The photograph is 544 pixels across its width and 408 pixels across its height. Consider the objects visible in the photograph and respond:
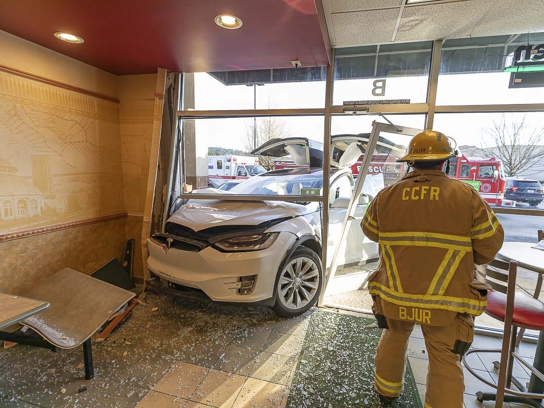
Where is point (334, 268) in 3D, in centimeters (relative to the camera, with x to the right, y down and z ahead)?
(74, 75, 316)

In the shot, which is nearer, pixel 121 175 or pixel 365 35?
pixel 365 35

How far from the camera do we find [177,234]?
9.47ft

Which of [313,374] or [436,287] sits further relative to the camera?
[313,374]

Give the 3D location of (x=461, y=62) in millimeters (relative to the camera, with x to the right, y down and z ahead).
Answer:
(1926, -1428, 2665)

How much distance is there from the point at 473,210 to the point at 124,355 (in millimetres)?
2838

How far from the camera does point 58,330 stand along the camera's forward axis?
2.18 m

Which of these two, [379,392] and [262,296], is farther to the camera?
[262,296]

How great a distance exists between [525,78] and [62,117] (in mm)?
4685

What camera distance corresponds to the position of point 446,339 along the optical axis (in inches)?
61.9

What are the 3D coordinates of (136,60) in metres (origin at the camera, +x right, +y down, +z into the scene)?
(-1.49, -1.58, 3.07)

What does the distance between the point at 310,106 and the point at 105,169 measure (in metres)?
2.66

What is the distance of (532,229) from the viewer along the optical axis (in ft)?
8.50

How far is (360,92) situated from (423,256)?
204 cm

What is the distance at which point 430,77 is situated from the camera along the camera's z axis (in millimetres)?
2672

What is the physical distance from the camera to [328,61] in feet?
9.30

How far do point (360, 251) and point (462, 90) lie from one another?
6.57ft

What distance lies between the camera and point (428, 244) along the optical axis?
5.11 feet

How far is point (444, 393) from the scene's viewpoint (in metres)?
1.52

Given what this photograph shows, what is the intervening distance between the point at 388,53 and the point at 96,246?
405cm

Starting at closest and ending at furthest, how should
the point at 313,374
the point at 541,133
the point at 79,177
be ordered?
the point at 313,374, the point at 541,133, the point at 79,177

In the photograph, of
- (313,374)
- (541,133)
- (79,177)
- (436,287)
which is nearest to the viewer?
(436,287)

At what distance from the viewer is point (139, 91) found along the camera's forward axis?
3.57 meters
